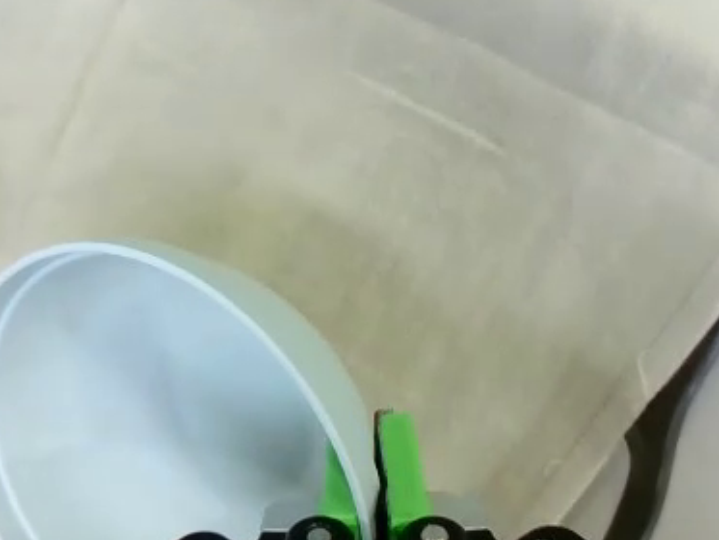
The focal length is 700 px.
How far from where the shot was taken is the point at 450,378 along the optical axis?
0.21m

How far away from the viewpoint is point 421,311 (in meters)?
0.21

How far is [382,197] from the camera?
0.21m

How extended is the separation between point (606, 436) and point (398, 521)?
0.353 ft

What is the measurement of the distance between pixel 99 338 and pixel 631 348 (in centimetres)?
14.5

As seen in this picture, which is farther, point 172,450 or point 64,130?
point 64,130

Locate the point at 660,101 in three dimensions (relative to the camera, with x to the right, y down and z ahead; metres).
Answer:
(0.081, -0.045, 0.173)

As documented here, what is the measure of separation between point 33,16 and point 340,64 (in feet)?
0.38

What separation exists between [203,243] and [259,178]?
28mm

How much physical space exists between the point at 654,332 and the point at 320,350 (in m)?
0.10

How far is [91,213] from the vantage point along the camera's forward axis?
0.742 feet

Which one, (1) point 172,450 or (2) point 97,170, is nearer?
(1) point 172,450

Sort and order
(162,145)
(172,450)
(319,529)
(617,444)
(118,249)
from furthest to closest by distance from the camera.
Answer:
1. (162,145)
2. (617,444)
3. (172,450)
4. (118,249)
5. (319,529)

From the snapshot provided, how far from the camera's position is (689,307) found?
17.9cm

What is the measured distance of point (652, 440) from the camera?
179 millimetres

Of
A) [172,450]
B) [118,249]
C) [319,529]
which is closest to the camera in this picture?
[319,529]

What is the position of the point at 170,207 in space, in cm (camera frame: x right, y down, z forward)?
(-6.1, -2.0, 22.0)

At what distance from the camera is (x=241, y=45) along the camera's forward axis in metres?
0.21

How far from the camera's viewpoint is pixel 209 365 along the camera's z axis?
164 mm

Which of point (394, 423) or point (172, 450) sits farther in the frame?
point (172, 450)

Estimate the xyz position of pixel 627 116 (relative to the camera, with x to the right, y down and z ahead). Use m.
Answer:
(0.074, -0.042, 0.180)

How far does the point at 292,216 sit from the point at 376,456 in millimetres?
99

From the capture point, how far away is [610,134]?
185 millimetres
